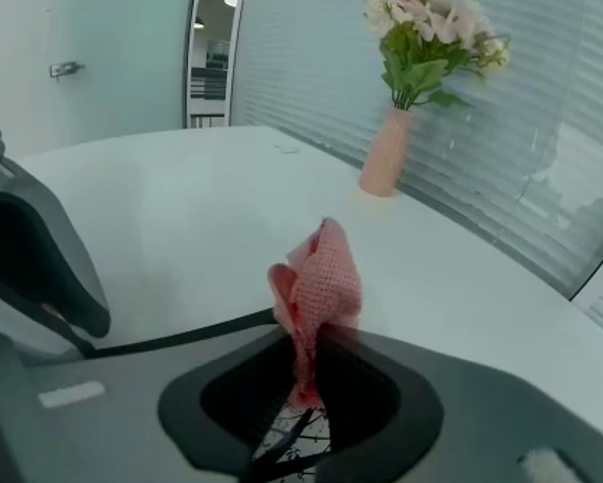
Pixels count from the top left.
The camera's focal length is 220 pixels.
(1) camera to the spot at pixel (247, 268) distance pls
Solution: approx. 16.9 cm
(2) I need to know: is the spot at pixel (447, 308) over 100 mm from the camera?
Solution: yep
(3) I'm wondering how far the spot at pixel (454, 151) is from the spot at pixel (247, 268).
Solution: approx. 33.7 cm
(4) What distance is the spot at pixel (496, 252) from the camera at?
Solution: approx. 25.1 cm
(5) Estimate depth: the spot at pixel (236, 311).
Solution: approx. 13.9 cm
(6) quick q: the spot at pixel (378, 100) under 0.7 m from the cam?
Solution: yep
